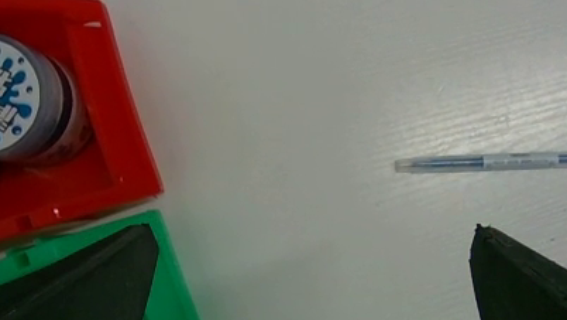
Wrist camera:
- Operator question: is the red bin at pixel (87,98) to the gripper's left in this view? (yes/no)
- yes
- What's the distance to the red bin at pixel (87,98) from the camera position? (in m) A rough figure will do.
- Approximately 0.30 m.
